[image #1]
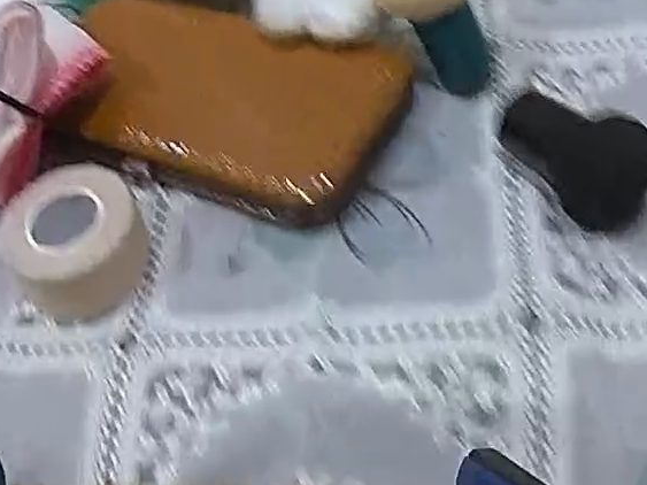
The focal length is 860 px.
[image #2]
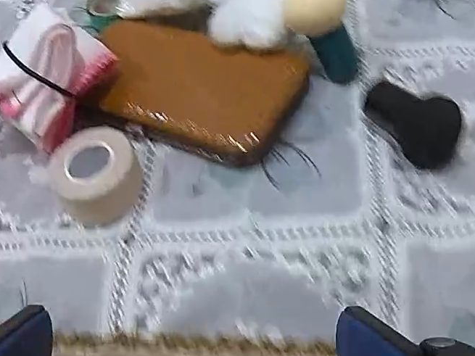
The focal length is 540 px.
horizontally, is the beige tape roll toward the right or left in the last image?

left

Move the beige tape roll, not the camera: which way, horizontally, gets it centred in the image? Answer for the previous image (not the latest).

right

